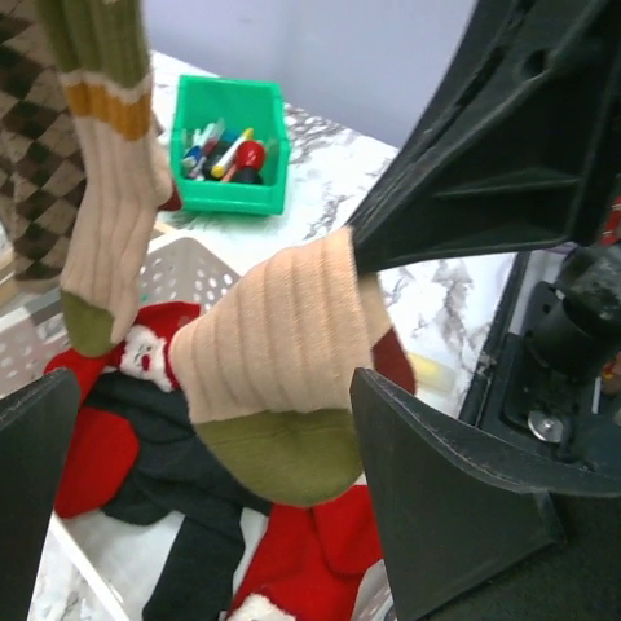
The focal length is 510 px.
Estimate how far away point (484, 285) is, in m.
0.540
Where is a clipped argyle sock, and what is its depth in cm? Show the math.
Position in the image: (265, 365)
Endpoints: (253, 268), (339, 494)
Size in pixels = √((339 − 253)² + (494 − 268)²) = 242 px
True size ≈ 8.8 cm
Distance from the camera = focal length × true size / size in pixels = 510 × 8.8 / 242 = 18.5 cm
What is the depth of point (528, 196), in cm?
18.5
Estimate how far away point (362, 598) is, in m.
0.312
